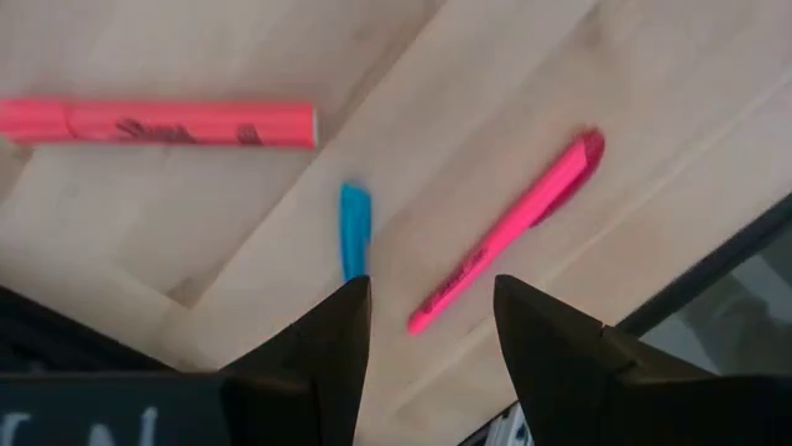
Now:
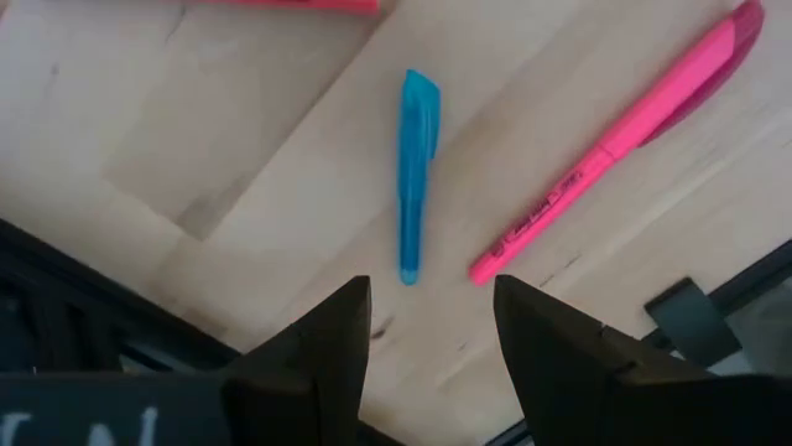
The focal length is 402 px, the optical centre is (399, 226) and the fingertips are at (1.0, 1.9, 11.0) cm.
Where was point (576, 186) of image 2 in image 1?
[483, 259]
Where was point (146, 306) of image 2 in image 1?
[146, 359]
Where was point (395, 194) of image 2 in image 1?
[341, 268]
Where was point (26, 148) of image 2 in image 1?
[44, 244]
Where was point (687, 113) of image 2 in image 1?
[562, 204]
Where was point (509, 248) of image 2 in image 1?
[436, 306]
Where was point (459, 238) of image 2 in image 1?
[395, 301]
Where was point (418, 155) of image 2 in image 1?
[357, 237]
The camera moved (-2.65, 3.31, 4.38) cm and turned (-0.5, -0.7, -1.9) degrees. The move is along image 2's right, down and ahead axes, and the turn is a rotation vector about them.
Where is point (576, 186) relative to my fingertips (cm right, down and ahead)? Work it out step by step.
Match in image 1: (483, 259)
Lens distortion: small
With the camera's turn undone = (483, 259) rotated by (0.5, 0.7, 1.9) degrees = (487, 258)
Shift in x = 487 - 576 = -89 px
Pixels from centre = 487 - 399 = 88 px
Depth = (focal length * move right - pixels from centre * move ahead) / shift = (402 * (-2.65) - 88 * 4.38) / (-89) = (-1065.3 - 385.44) / (-89) = -1450.74 / (-89) = 16.3 cm
Right of the camera = (x - centre x) * depth / focal length = (576 - 399) * 16.3 / 402 = 7.2 cm
Down from the camera = (y - centre y) * depth / focal length = (186 - 226) * 16.3 / 402 = -1.6 cm
From the fingertips = (right, down, depth) - fingertips = (7.2, -1.6, 16.3) - (1.0, 1.9, 11.0) = (6.2, -3.5, 5.3) cm
Would closing now pinch that exact spot? no
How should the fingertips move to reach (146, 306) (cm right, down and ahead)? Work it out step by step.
Match in image 1: (146, 359)
Lens distortion: small
With the camera's turn undone = (146, 359) rotated by (0.5, 0.7, 1.9) degrees = (149, 346)
Shift in y = 346 - 306 = 40 px
Pixels from centre = 346 - 226 = 120 px
Depth = (focal length * move down - pixels from centre * move ahead) / shift = (402 * 3.31 - 120 * 4.38) / 40 = (1330.62 - 525.6) / 40 = 805.02 / 40 = 20.1 cm
Right of the camera ≈ -12.8 cm
Down from the camera ≈ 4.0 cm
From the fingertips = (right, down, depth) - fingertips = (-12.8, 4.0, 20.1) - (1.0, 1.9, 11.0) = (-13.8, 2.1, 9.1) cm
Would closing now pinch that exact spot? no
